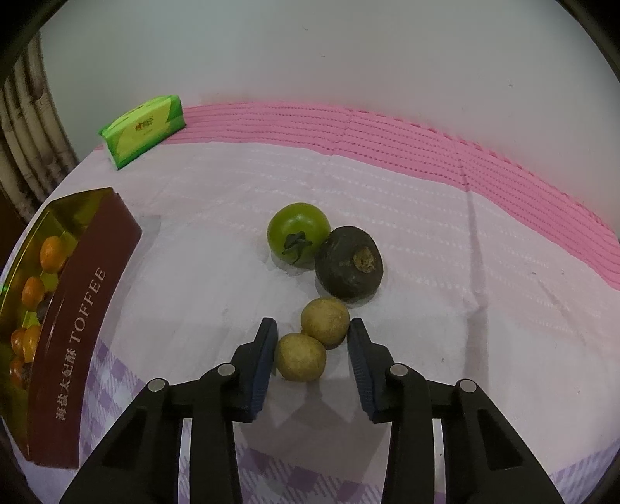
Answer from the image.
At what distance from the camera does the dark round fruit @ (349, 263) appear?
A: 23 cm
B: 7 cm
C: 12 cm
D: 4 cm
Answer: C
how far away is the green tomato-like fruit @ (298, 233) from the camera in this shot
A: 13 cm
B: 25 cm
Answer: A
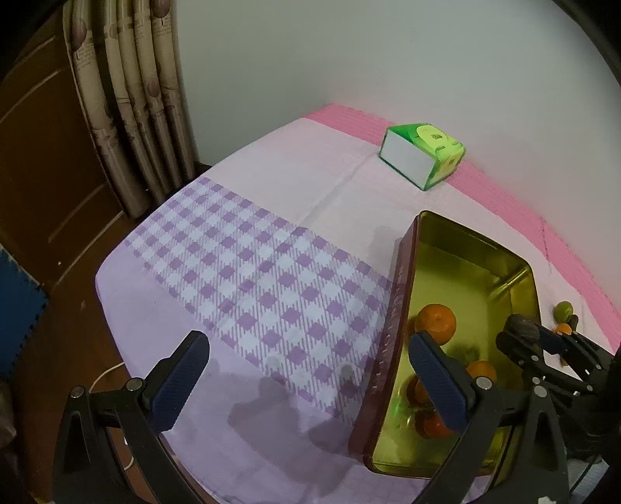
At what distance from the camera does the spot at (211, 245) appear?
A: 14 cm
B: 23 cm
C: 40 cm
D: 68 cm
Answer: B
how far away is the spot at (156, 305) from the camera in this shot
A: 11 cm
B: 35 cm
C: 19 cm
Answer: C
